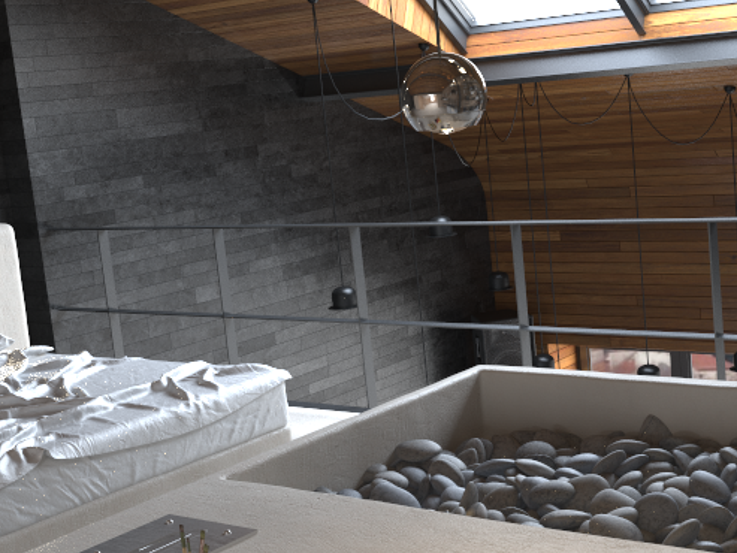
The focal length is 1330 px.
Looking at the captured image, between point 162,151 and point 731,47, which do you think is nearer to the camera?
point 731,47

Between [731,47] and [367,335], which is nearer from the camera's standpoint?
[367,335]

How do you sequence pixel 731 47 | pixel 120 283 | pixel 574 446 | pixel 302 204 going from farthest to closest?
pixel 302 204
pixel 120 283
pixel 731 47
pixel 574 446

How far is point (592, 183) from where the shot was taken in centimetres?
1069

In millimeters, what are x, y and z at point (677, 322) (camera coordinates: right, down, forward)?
(2464, 363, 10466)

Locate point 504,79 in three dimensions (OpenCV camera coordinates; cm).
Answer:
(87, -125, 844)

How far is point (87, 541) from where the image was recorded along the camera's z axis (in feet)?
10.3

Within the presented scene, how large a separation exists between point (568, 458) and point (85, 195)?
15.7ft

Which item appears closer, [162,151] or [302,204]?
[162,151]

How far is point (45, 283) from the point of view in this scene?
25.8ft

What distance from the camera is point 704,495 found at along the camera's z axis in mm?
3481

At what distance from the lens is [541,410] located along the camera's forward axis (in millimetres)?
4370

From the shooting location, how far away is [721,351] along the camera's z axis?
5.34 metres

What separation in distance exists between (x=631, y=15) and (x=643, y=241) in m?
3.11

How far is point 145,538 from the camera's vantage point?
3093 millimetres

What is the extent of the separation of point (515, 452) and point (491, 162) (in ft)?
23.1

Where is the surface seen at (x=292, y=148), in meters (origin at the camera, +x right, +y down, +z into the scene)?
(-0.54, -0.91, 9.50)

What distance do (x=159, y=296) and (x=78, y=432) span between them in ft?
15.0

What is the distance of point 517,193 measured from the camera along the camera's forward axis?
1119 centimetres

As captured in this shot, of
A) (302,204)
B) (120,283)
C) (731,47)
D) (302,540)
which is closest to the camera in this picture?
(302,540)

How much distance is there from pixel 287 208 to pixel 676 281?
3200mm

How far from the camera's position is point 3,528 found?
12.2 ft

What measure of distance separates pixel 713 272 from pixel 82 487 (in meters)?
2.68
